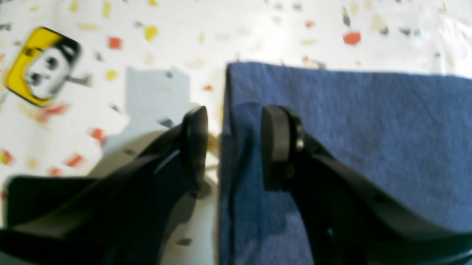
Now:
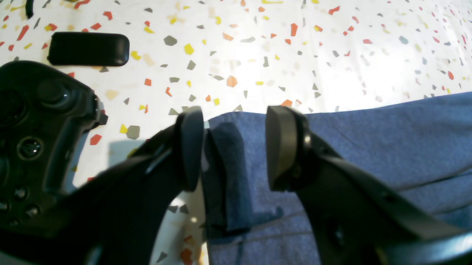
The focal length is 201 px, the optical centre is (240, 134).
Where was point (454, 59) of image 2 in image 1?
out of view
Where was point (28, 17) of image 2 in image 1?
out of view
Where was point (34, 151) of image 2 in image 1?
out of view
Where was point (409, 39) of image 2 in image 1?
out of view
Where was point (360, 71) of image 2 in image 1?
out of view
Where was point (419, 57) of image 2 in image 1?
out of view
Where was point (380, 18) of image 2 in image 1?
out of view
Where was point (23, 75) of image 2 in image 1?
out of view
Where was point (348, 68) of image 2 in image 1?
out of view
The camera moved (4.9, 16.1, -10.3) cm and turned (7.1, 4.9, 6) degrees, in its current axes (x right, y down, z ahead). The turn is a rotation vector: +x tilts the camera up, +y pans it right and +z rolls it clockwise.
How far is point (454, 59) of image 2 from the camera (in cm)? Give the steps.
Match in image 1: out of view, so can't triangulate
Depth by eye ≈ 27.1 cm
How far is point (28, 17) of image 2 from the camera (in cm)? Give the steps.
Match in image 1: out of view, so can't triangulate
Depth by eye ≈ 20.6 cm
